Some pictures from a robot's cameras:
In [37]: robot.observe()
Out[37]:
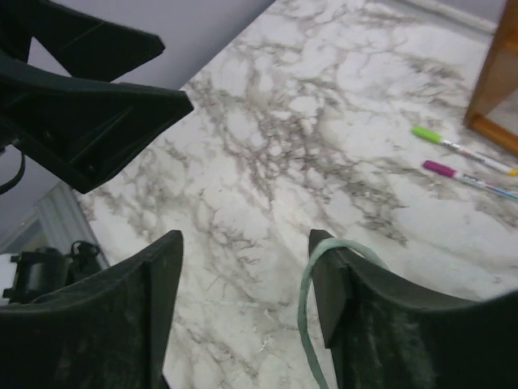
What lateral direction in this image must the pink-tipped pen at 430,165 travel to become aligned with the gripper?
left
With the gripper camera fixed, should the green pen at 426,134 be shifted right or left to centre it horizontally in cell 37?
left
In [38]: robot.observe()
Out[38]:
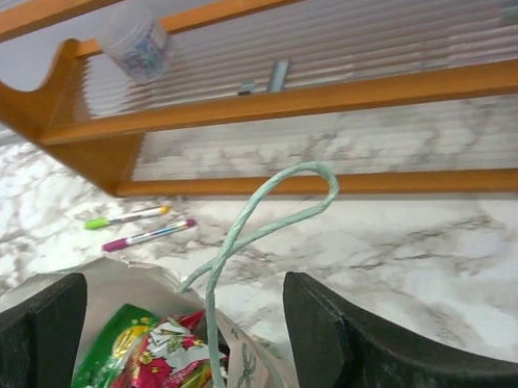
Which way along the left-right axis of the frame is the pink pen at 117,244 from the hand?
left
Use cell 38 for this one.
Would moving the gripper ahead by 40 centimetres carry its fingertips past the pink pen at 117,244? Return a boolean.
true
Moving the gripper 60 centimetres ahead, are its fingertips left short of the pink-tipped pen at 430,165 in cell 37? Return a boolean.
false
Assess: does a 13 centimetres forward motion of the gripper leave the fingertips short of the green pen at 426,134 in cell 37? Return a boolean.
true
